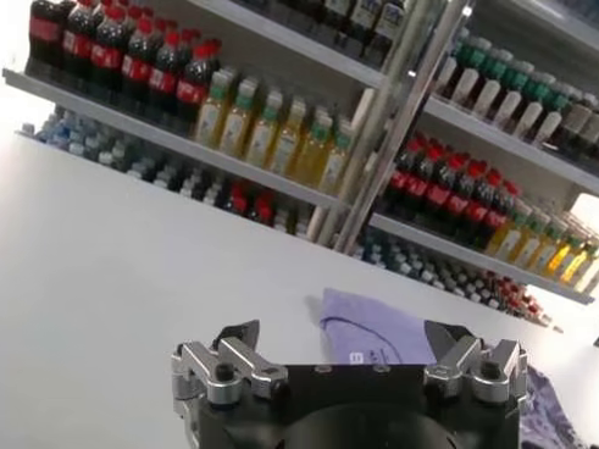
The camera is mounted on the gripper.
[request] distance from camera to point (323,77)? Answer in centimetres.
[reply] 138.7 cm.
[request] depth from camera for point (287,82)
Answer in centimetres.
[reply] 139.6 cm.
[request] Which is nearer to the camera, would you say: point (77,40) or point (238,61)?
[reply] Point (77,40).
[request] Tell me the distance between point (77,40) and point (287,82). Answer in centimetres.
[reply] 63.4 cm.
